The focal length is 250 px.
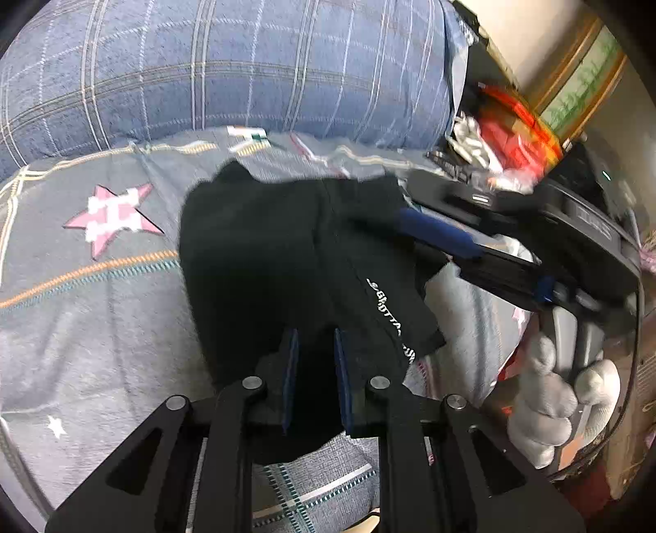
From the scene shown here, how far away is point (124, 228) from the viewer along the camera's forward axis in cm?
17.3

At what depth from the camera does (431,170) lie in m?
0.490

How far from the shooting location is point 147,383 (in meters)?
0.127

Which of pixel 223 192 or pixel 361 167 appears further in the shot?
pixel 361 167

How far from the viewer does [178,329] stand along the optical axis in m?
0.154

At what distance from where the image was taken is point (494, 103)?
1.661ft

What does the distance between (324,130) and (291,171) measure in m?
0.205

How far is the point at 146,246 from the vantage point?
0.570 feet

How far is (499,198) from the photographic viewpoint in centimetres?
10.0

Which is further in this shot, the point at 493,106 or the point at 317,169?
the point at 493,106

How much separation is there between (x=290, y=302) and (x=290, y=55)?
37.0 cm

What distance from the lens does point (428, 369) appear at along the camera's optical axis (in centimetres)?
22.1

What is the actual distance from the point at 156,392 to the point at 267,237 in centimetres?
12.9

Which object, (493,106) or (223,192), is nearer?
(223,192)

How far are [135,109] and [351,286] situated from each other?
0.358m

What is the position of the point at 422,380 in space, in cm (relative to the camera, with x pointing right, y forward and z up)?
(10.2, 21.2, -10.7)

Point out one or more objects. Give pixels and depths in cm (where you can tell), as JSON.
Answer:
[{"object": "blue plaid pillow", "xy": [230, 69], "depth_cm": 25.7}, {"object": "bed", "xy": [82, 320]}]

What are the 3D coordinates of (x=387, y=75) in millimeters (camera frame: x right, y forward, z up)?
(139, 376, 383)
